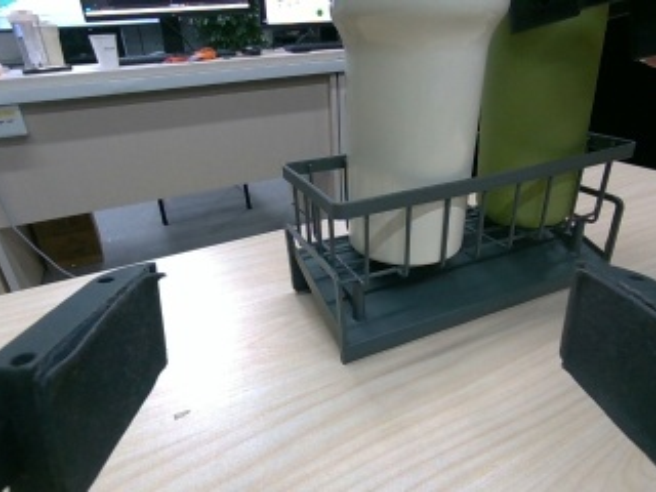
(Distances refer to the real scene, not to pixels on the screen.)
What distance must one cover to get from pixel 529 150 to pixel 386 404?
19.1 centimetres

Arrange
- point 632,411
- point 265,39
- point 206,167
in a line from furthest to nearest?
point 265,39 > point 206,167 > point 632,411

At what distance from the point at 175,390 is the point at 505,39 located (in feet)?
0.957

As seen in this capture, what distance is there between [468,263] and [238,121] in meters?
1.295

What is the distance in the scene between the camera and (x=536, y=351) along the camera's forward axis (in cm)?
27.8

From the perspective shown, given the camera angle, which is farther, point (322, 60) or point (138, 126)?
point (322, 60)

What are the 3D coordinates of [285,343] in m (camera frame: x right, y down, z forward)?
(-0.028, 0.065, 0.296)

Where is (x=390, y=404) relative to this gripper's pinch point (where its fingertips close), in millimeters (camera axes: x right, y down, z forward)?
(25, 80, 131)

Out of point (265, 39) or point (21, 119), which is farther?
point (265, 39)

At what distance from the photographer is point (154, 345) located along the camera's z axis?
8.7 cm

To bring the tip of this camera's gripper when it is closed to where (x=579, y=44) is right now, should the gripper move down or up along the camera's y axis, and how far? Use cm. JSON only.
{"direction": "up", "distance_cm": 12.8}

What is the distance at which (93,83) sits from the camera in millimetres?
1233

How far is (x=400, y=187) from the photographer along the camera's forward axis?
0.258 m

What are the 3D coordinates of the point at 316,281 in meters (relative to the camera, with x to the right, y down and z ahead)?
(-0.008, 0.025, 0.310)

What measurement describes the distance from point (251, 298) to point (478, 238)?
17.6cm

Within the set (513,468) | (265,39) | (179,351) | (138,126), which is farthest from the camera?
(265,39)

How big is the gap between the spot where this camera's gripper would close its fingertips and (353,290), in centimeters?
17.3

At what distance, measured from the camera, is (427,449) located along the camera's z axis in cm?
21.6

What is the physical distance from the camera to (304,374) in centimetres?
27.0

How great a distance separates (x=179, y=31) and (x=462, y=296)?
1813 millimetres

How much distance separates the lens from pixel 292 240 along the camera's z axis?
33.0cm

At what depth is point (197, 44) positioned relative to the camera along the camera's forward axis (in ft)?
5.845

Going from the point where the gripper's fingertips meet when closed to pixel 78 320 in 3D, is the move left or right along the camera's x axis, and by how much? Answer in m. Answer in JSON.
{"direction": "left", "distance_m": 0.047}

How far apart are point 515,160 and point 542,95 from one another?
0.045m

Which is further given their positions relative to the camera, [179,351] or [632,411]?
[179,351]

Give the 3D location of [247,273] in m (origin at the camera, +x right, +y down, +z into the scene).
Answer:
(-0.070, 0.024, 0.386)

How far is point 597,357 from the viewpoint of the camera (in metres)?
0.084
